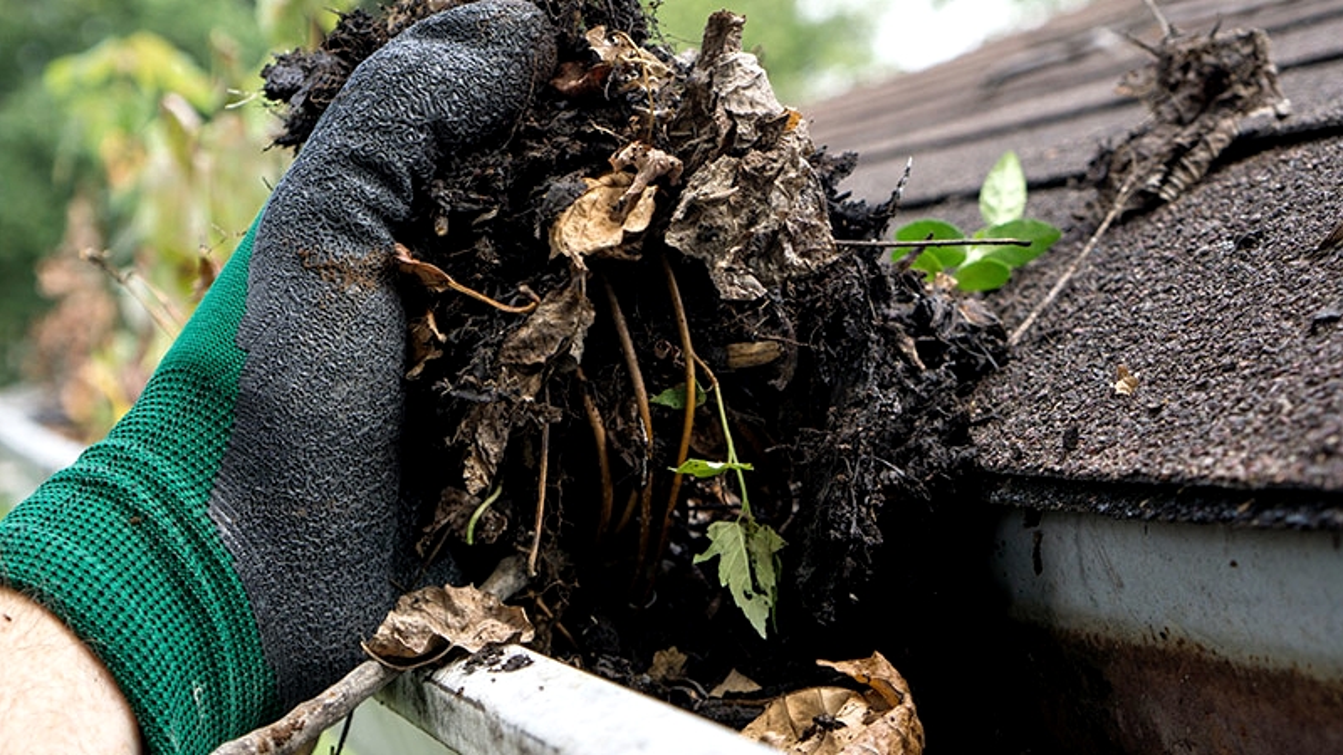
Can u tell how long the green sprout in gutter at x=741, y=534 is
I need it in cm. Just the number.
7.2
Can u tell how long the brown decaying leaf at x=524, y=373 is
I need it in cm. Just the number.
6.5
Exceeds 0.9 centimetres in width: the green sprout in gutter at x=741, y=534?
Yes
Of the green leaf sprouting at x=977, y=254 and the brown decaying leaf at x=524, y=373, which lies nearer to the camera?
brown decaying leaf
